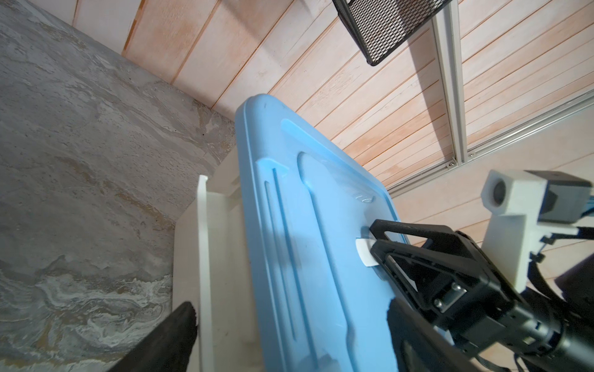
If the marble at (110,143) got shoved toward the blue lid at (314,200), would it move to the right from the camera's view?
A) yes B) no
A

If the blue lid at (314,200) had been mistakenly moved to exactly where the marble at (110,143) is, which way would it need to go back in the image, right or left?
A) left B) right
B

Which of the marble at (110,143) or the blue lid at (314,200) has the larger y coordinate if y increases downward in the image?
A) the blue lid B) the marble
A

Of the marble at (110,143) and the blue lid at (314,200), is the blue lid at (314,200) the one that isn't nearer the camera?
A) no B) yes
A

